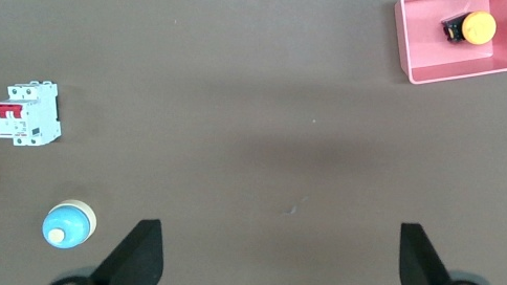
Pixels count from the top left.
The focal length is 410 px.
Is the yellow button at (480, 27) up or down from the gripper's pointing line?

up

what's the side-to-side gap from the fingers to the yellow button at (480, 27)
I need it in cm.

right: 20.9

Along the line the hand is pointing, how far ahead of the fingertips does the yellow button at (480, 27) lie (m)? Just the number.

0.314

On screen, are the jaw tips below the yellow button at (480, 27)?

yes

